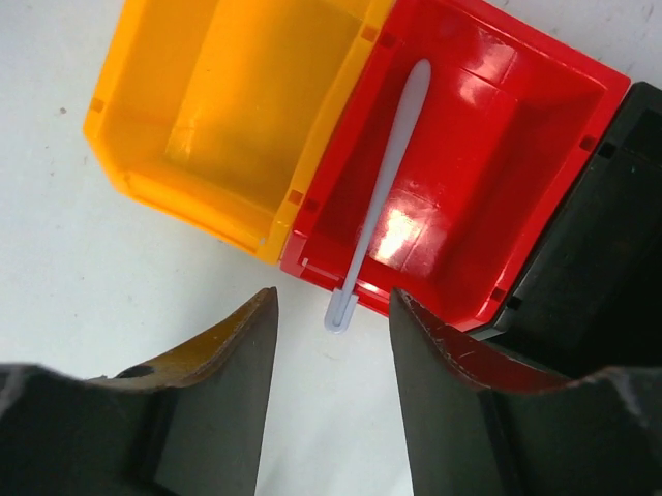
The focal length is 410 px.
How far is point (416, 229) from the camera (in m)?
0.29
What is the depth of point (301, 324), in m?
0.31
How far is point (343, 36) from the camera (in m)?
0.26
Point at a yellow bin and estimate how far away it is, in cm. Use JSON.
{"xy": [221, 95], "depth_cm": 27.7}
